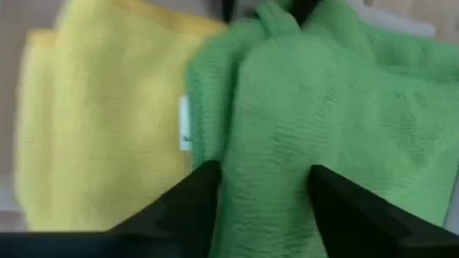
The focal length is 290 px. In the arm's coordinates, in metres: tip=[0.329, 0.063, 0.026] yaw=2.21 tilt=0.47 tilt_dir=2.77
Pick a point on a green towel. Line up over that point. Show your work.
Green towel: at (265, 184)
Where the gripper would land: (264, 172)
Error right in the picture ≈ -0.006 m
Error up in the picture ≈ 0.000 m
Picture right, in the arm's axes = (cos(yaw), sin(yaw)) = (cos(2.21), sin(2.21)) = (-0.597, 0.803)
Picture up, in the arm's axes = (-sin(yaw), cos(yaw)) = (-0.803, -0.597)
Move = error right · picture right + error up · picture up = -0.006 · (-0.597, 0.803) + 0.000 · (-0.803, -0.597) = (0.004, -0.005) m
Target = tip + move = (0.329, 0.063) + (0.004, -0.005) = (0.333, 0.058) m
Distance to move = √(0.004² + (-0.005)²) = 0.006 m
Lined up before the move (within 0.02 m)? 0.006 < 0.02, so yes
